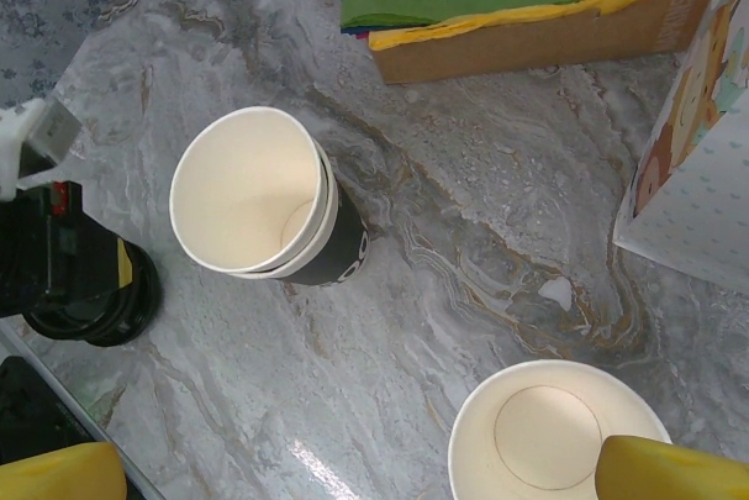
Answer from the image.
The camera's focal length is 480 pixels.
1. Looking down from my wrist, is the nested cups at column 249, row 188 off to my left? Answer yes or no.
yes
2. from the fingertips, is the cardboard box at column 539, row 40 under 20 cm away
Answer yes or no.
no
3. How far does the hand need to go straight ahead to be even with the nested cups at column 249, row 188? Reply in plain English.
23.3 cm ahead.
4. If the end effector wanted to touch the takeout coffee cup at column 539, row 467, how should it shift along each of its own axes? Reply in plain English.
The move is 11.1 cm right, 15.5 cm down and 14.5 cm forward.
